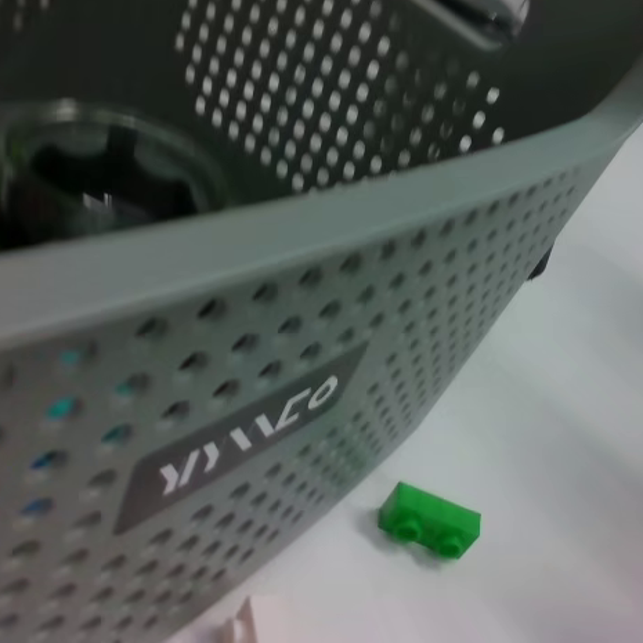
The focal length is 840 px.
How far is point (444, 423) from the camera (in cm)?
34.6
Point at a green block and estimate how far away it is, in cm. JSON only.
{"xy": [414, 515], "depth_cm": 28.3}
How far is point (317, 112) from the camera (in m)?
0.352
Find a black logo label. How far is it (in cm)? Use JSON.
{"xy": [183, 466], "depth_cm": 14.2}
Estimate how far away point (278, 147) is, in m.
0.368
